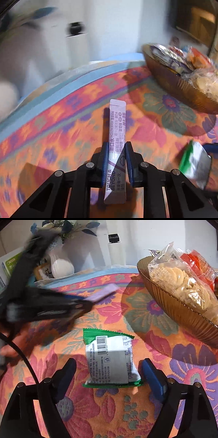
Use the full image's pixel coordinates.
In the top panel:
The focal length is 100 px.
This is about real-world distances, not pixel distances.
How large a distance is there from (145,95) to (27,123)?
24.0cm

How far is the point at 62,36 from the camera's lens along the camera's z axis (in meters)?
0.207

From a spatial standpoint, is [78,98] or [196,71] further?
[78,98]

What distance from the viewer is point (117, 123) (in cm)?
12.4

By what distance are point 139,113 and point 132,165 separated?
0.104 metres

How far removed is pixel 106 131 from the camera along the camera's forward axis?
0.145m

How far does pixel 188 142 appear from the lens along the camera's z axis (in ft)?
0.408

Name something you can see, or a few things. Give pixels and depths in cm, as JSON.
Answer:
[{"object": "bowl", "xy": [172, 81], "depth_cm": 12.6}, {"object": "purple sachet", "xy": [116, 127], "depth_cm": 12.1}]

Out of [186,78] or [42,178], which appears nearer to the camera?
[42,178]

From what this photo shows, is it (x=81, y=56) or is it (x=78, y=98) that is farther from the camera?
(x=81, y=56)

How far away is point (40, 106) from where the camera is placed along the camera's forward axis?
17.1cm

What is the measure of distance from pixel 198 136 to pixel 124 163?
0.486 ft

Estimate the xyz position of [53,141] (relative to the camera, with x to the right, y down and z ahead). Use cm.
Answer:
(-8.6, 4.8, 13.5)

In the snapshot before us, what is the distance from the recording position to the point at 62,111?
0.166 meters

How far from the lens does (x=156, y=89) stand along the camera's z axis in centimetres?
19.8

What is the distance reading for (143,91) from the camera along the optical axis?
0.193m

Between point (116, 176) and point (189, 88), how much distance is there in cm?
14.1

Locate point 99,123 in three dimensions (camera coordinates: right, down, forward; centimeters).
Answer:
(-1.5, 2.2, 15.2)
